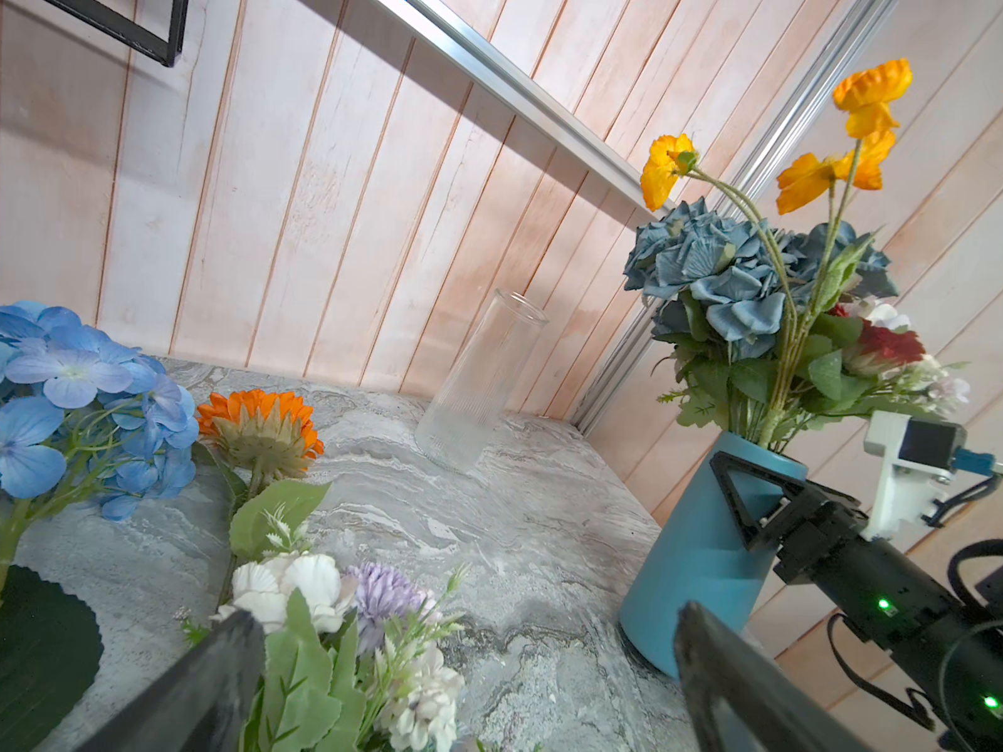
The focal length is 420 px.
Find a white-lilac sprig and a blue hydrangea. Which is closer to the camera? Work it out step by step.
White-lilac sprig: pixel (371, 605), depth ~ 23.2 cm
Blue hydrangea: pixel (24, 403), depth ~ 18.5 cm
Comparison: 18.5 < 23.2
Answer: blue hydrangea
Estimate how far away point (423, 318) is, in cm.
59.7
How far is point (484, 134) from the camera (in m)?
0.499
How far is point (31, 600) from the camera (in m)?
0.229
